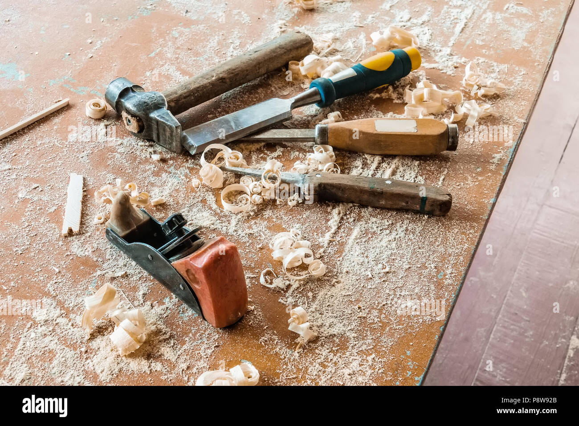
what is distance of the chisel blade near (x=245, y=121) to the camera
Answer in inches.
32 in.
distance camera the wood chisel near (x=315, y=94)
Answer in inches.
32 in.
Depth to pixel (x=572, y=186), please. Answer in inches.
32 in.
